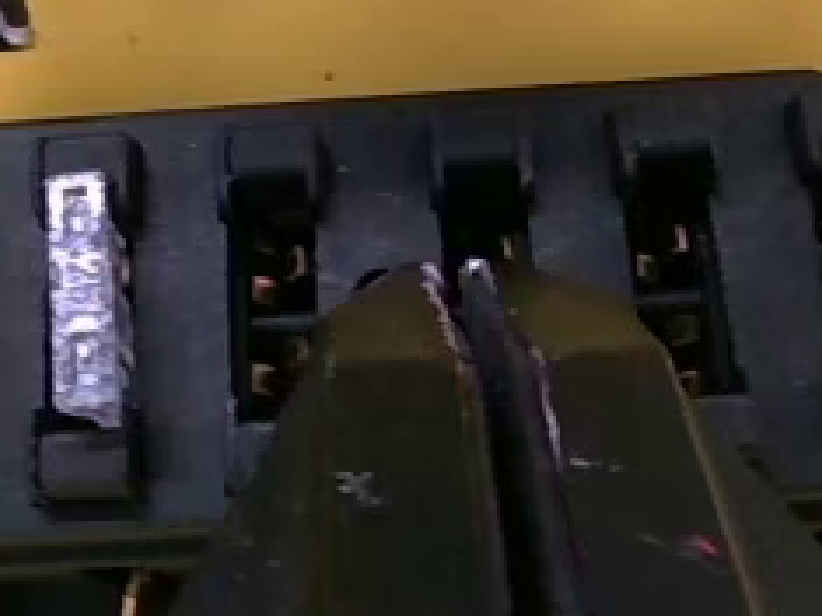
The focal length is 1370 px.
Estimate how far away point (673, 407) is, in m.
0.074
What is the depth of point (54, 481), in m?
0.098
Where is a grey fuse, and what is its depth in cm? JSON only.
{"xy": [92, 323], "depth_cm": 10.2}
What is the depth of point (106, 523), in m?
0.100
